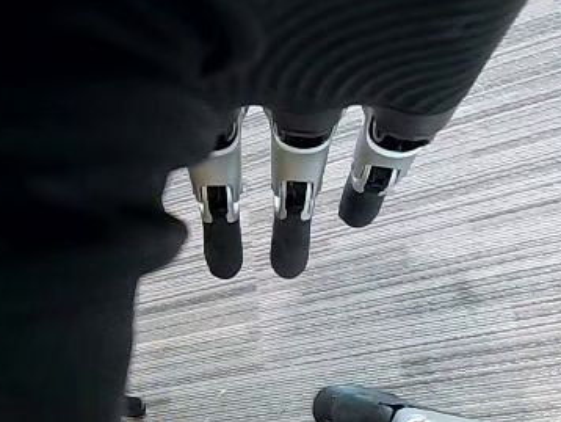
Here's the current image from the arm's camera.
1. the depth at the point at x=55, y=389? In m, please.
0.051 meters
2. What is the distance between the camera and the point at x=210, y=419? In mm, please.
576 millimeters
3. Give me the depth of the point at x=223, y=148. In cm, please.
11.4 centimeters
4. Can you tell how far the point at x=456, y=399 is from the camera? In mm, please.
496 millimeters
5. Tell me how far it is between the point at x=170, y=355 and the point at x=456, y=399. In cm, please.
37.0 centimeters
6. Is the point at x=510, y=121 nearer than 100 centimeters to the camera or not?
Yes
